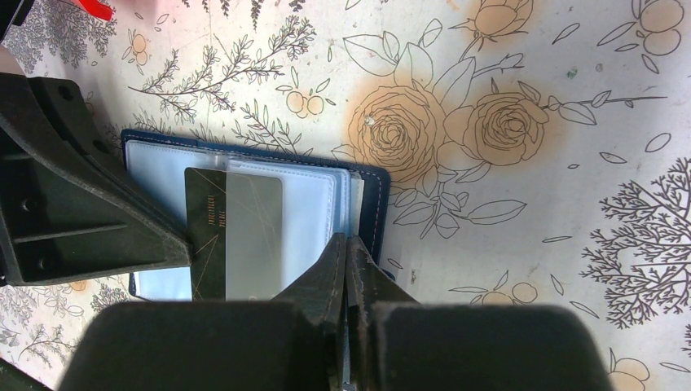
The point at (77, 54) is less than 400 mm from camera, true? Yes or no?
Yes.
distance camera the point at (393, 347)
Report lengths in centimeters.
3.1 cm, roughly.
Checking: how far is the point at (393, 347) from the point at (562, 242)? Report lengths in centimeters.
Straight line: 11.7 cm.
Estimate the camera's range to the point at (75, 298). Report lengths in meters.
Roughly 0.255 m.
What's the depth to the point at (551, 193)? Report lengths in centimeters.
Somewhere near 12.3 cm.
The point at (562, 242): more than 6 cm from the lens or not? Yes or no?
Yes.
